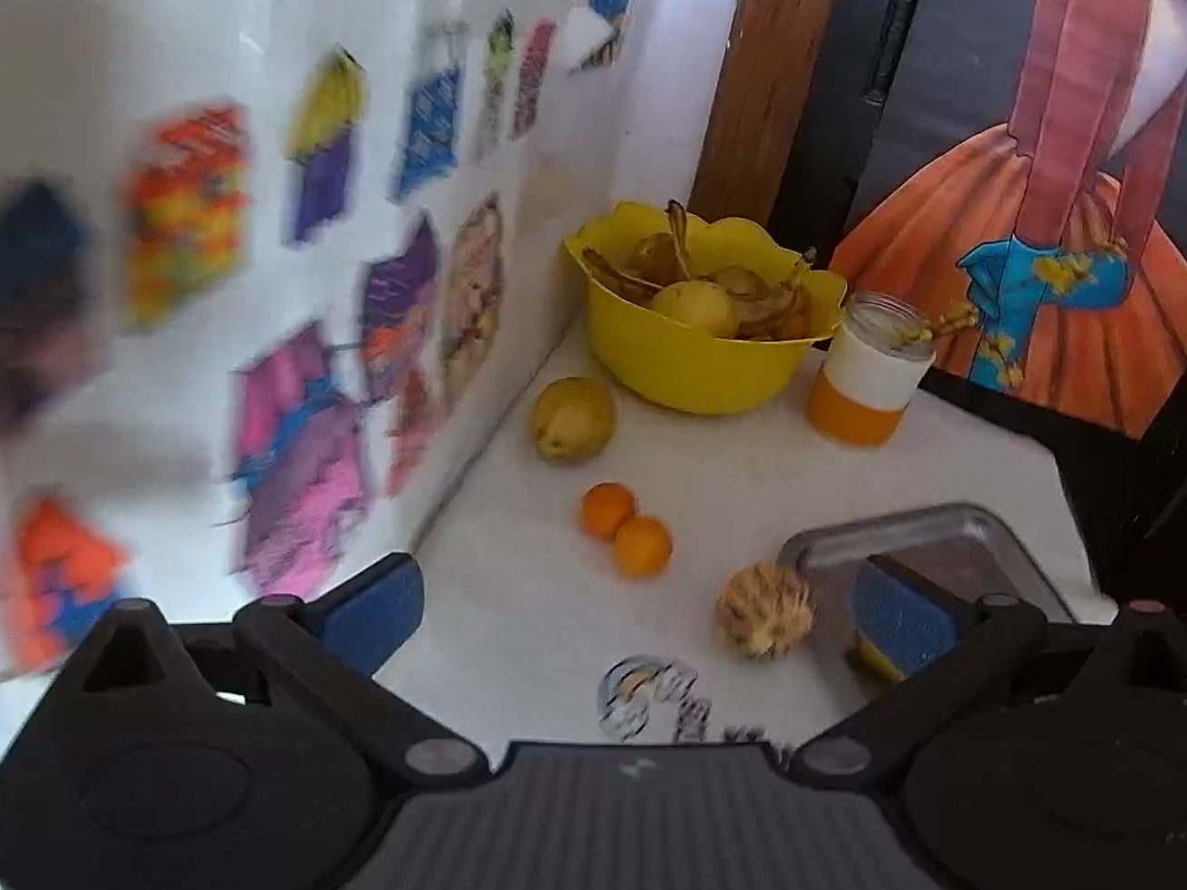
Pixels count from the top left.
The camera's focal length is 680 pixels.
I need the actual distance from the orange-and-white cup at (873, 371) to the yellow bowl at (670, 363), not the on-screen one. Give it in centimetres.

Somewhere around 15.2 centimetres.

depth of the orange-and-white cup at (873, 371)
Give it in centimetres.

I'd estimate 47.5 centimetres.

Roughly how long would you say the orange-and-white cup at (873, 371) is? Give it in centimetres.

Estimated 11.7 centimetres.

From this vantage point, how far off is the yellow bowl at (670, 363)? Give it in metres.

0.454 metres from the camera.

